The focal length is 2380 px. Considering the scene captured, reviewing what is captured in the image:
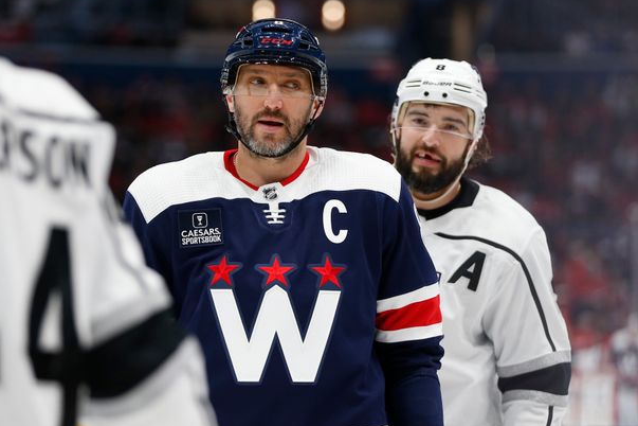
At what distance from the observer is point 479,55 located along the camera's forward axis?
25.3 metres

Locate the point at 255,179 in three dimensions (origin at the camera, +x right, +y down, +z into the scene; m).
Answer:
(-0.12, -0.06, 4.60)

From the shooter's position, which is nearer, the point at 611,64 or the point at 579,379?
the point at 579,379

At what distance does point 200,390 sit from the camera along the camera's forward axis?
7.29 ft

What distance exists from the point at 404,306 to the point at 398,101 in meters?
1.62

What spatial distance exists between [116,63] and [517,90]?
14.4ft

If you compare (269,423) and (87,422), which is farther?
(269,423)

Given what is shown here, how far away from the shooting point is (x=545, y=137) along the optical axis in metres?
25.4

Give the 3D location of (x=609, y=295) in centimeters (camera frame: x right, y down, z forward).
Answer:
(199, 56, 1628)

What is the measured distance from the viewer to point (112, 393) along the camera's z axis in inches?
83.4

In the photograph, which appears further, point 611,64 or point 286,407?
point 611,64

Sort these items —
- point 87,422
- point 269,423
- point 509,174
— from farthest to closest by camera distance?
point 509,174 > point 269,423 > point 87,422

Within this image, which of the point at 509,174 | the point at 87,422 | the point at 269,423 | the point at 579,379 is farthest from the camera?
the point at 509,174

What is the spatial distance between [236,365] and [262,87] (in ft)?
2.24

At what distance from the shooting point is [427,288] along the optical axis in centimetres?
457

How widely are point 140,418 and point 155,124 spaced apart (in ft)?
78.6

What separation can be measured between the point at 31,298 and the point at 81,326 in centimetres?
7

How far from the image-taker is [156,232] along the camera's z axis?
4.50 m

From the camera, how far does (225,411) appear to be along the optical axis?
14.1ft

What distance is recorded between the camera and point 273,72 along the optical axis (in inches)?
187

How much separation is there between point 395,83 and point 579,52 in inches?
78.7

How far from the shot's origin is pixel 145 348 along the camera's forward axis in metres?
2.14

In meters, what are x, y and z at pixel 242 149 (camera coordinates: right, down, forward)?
(-0.15, -0.12, 4.66)
